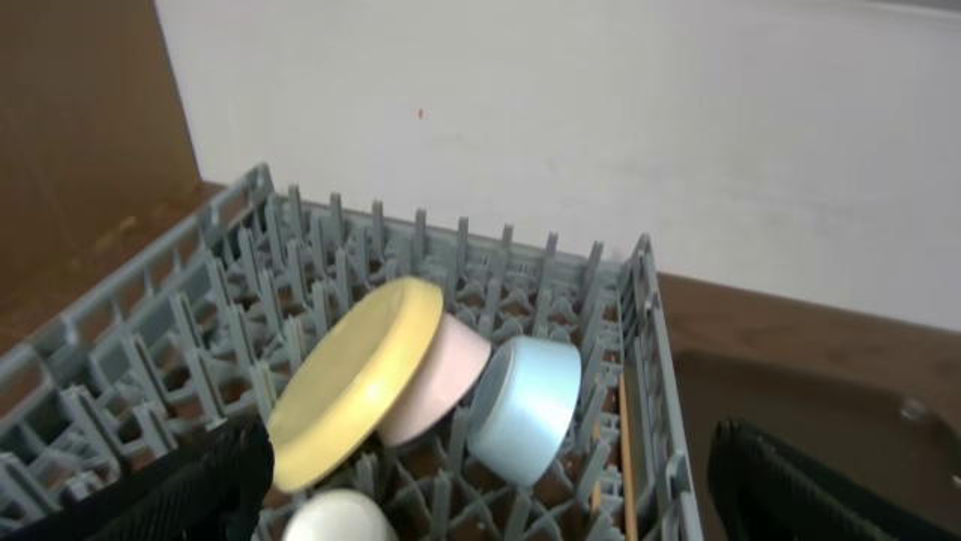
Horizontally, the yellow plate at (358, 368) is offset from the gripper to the left.
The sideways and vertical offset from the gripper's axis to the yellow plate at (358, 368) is 8.3 cm to the left and 12.7 cm down.
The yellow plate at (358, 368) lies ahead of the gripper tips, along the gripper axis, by 18.9 cm.
